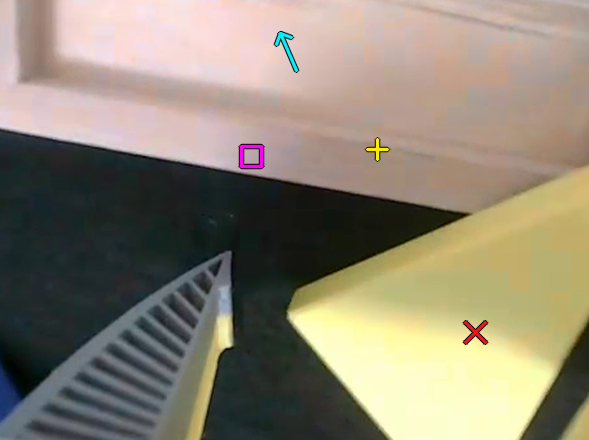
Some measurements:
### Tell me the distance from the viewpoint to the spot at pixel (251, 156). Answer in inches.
roughly 4.1in

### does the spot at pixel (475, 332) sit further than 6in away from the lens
no

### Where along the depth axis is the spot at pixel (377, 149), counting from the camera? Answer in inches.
roughly 4.0in

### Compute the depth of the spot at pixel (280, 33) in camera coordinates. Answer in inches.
roughly 3.8in

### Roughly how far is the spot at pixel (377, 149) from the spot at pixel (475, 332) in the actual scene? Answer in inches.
roughly 1.6in

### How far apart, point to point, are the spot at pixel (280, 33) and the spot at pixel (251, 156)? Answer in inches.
roughly 0.9in

